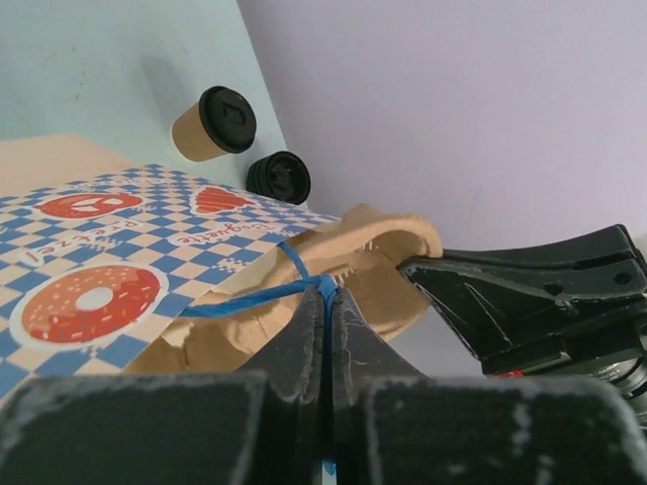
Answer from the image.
### Tell me how far into the scene the spot at column 560, row 187 sits, measured from the camera.
~66.7 cm.

### camera to the spot at column 389, row 170 distance pls
~80.4 cm.

### dist the spot at column 572, row 112 to the spot at column 45, row 72?
~69.1 cm.

### Work out how far the spot at column 458, row 122 is from the camera's viewpoint.
~71.9 cm.

### Distance, the spot at column 560, row 187 to the spot at column 458, row 122?
~19.2 cm.

### Guess how far the spot at column 45, row 72 is from the lens.
~48.1 cm.

### depth from camera for the spot at column 27, row 39
~47.3 cm.

### Identify the one closer to the camera: the spot at column 337, row 333 or the spot at column 572, row 112.
The spot at column 337, row 333.

